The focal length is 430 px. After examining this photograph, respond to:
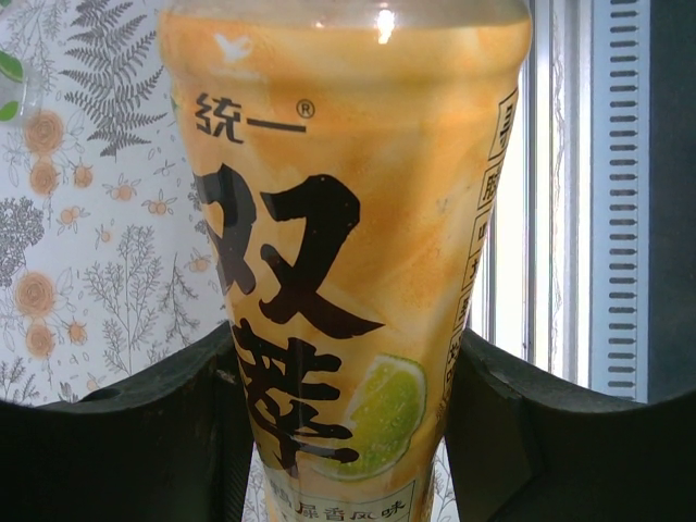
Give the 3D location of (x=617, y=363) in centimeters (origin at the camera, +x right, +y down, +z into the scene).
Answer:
(20.6, 7.7, 31.7)

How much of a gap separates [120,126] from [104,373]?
0.218 m

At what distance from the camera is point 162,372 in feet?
0.277

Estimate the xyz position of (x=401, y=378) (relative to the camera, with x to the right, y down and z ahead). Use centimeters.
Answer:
(1.1, 2.2, 7.9)

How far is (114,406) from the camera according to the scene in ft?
0.212

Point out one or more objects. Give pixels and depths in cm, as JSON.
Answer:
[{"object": "yellow-orange label", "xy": [326, 141], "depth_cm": 5.4}, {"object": "amber plastic bottle", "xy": [350, 261], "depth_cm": 6.3}]

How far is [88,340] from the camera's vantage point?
376 mm

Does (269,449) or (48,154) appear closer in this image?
(269,449)

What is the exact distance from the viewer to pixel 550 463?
63 mm

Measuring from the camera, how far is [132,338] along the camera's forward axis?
0.370m

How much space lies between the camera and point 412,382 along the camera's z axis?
81 millimetres

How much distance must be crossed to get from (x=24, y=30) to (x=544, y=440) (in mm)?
511

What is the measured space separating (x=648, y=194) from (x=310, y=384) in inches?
13.35

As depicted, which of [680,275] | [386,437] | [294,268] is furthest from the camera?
[680,275]

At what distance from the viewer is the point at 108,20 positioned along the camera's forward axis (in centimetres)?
37.2

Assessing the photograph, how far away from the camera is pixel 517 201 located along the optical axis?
32.7 cm

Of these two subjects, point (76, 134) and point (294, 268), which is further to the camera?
point (76, 134)

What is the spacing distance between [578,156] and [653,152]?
0.053 m
